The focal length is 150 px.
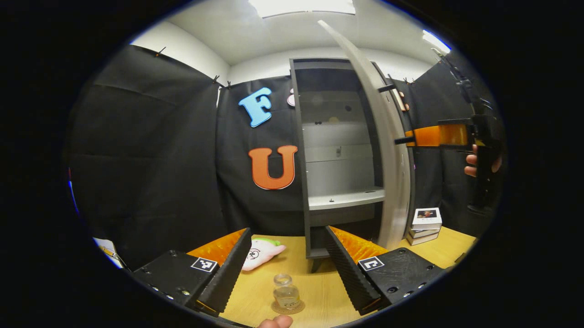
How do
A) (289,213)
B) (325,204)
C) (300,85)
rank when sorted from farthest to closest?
(289,213) > (300,85) > (325,204)

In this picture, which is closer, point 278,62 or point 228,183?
point 228,183

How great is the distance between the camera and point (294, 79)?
43.7 cm

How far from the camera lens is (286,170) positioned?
86.7 cm

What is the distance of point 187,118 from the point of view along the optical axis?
27.84 inches

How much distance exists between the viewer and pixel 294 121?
922mm

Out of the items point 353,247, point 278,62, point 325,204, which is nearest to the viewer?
point 353,247

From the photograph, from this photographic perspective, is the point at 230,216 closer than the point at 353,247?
No

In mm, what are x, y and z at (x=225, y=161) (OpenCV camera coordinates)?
(-434, -22, 909)

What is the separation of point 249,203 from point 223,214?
22.0 centimetres

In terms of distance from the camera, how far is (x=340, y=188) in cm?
66.2

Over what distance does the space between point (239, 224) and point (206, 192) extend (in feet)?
1.145

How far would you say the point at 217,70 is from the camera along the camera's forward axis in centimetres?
133.4

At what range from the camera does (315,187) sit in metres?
0.676

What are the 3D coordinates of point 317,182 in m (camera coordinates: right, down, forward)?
(0.129, 0.097, 0.676)

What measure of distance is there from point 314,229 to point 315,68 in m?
0.799

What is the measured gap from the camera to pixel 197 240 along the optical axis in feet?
2.191

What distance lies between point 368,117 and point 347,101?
0.151 metres

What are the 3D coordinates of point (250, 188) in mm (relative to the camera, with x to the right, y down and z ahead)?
(-257, 174, 897)

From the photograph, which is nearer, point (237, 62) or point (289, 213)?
point (289, 213)

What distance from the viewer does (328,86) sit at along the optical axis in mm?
629

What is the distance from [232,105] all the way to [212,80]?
32.5 centimetres

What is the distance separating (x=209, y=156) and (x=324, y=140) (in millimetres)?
720
